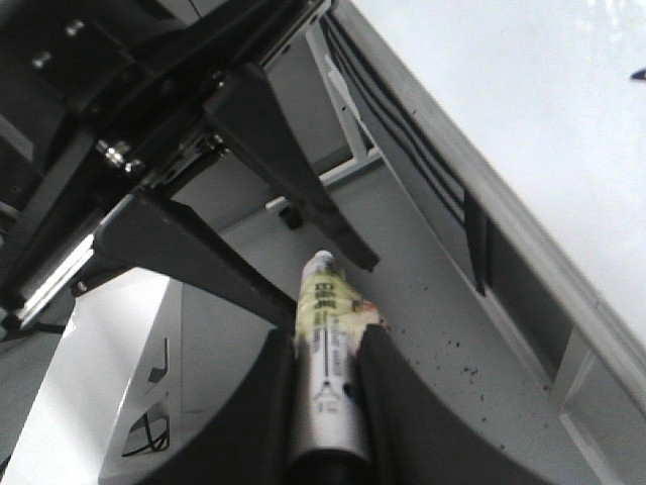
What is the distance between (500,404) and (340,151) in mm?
729

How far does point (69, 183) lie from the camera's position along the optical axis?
0.479ft

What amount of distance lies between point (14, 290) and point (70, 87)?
2.61 inches

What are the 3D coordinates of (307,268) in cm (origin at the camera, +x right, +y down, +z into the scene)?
(-0.6, 1.1, 15.5)

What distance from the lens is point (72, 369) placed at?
0.475 metres

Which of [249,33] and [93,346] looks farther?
[93,346]

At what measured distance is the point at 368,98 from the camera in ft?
2.110

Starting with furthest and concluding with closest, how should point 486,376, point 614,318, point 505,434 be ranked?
point 486,376 → point 505,434 → point 614,318

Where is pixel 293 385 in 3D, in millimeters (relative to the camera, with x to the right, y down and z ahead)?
(-6, 29, 93)

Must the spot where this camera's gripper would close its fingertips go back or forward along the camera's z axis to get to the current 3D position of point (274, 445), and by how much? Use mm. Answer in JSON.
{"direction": "back", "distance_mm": 46}

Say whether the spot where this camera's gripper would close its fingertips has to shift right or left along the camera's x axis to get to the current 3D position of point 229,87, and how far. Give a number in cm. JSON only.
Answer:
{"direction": "left", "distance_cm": 3.1}

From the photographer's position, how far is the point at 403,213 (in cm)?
133.4

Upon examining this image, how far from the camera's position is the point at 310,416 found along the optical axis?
8.4 centimetres

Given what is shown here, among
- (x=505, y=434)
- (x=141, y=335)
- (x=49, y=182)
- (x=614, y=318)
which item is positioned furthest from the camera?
(x=505, y=434)

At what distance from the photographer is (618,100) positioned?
8.78 inches

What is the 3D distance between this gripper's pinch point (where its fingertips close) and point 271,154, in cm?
6.6

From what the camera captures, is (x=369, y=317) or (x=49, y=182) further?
(x=49, y=182)

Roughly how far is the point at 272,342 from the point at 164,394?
0.457 m

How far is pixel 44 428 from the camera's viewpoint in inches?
18.92

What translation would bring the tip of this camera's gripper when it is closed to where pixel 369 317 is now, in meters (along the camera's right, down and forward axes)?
(0.010, -0.011, 0.002)

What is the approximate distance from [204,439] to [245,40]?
12.7 centimetres

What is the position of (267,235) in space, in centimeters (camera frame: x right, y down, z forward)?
(-17.3, 1.1, 144.3)

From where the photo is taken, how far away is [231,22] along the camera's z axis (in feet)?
0.504

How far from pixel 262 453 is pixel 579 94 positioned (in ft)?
0.770

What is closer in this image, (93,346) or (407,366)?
(407,366)

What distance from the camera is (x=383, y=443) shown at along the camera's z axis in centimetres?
7.6

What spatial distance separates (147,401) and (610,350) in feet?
1.387
